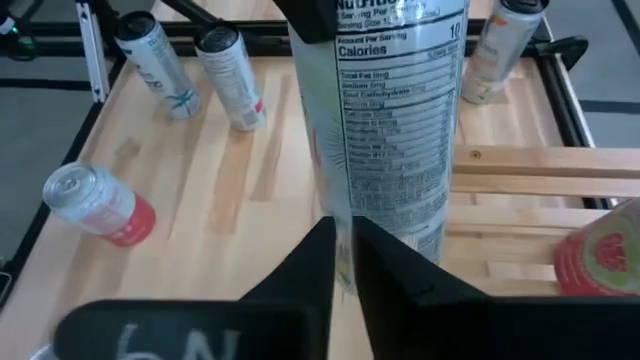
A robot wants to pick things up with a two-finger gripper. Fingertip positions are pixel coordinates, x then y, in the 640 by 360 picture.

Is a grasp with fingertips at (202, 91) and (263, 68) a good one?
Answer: No

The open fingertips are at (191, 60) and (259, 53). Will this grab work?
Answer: Yes

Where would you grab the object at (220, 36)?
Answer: [[194, 67], [253, 47]]

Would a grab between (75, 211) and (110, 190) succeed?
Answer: No

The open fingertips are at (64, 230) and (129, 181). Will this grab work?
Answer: Yes

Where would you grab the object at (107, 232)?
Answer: [[61, 230], [118, 167]]

